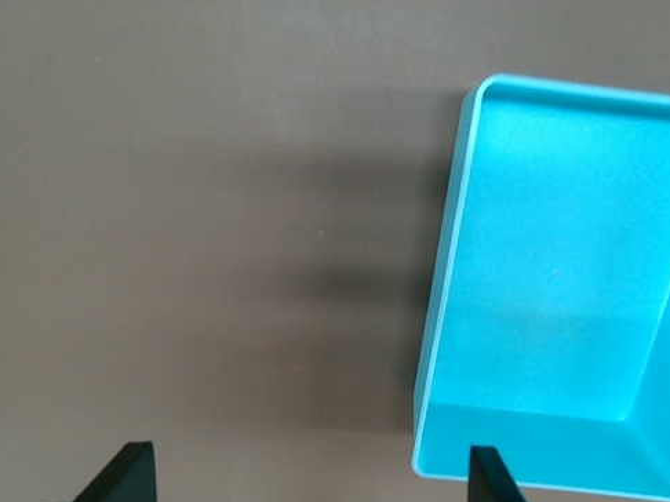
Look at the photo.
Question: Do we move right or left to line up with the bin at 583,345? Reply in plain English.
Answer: In this image, the bin at 583,345 sits on the gripper's right.

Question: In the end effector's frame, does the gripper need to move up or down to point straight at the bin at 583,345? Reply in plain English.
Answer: For pointing at the bin at 583,345, the required vertical shift in the gripper's own frame is down.

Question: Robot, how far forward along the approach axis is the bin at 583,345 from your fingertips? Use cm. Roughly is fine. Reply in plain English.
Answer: Along where the gripper points, the separation between its tips and the bin at 583,345 is 34 centimetres.

